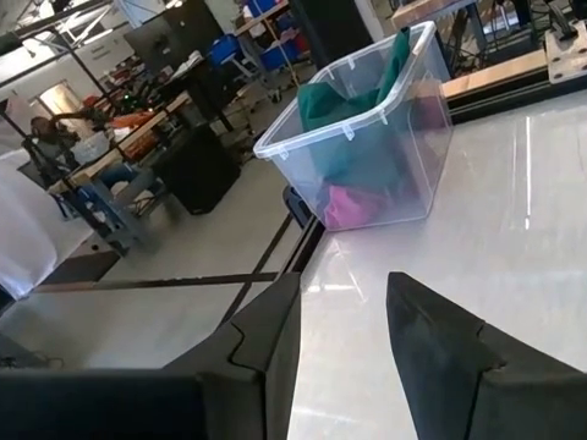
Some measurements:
The dark green towel at <362, 166> sits 335 millimeters from the gripper's fingertips.
